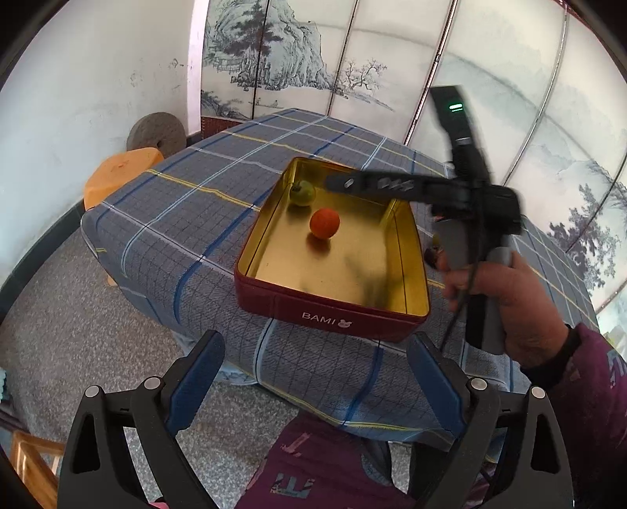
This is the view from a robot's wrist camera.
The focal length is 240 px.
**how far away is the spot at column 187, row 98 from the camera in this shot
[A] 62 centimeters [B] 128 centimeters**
B

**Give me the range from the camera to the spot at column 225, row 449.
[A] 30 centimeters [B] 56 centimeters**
B

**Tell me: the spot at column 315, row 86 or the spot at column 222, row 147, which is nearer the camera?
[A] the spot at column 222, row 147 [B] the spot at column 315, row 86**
A

